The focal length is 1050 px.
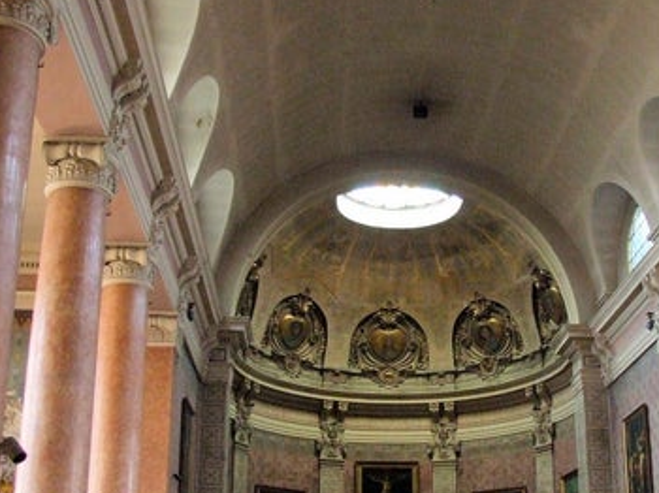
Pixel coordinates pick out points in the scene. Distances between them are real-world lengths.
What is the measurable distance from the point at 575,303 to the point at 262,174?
8812 millimetres

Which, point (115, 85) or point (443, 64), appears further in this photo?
point (443, 64)

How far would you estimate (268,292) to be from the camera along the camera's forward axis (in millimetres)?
31915

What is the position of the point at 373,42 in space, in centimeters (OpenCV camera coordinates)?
(99, -445, 2348)

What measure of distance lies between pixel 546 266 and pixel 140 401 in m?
15.4

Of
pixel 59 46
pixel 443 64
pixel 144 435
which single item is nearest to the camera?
pixel 59 46

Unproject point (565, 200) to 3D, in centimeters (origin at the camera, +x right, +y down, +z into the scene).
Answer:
(623, -123, 2758)

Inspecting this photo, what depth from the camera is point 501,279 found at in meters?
32.6

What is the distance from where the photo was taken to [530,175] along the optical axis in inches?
1108

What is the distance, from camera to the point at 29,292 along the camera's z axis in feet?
75.6

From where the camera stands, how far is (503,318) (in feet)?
108

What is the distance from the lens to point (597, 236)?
87.7 ft

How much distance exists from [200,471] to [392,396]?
934 centimetres

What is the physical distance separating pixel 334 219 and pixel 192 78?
1355 centimetres

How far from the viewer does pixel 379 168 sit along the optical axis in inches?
1138

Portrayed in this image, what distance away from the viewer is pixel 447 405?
33.1 metres

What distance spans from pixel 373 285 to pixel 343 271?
118 centimetres

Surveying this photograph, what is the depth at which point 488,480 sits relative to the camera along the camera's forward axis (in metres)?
32.2

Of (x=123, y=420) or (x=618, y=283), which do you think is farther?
(x=618, y=283)

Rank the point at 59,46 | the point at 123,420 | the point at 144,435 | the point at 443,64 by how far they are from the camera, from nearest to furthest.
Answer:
the point at 59,46, the point at 123,420, the point at 144,435, the point at 443,64

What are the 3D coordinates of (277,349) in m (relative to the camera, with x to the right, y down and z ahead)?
(-1.57, 3.14, 32.40)

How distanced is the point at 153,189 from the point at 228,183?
725cm

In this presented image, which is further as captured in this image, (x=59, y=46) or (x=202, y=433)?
(x=202, y=433)
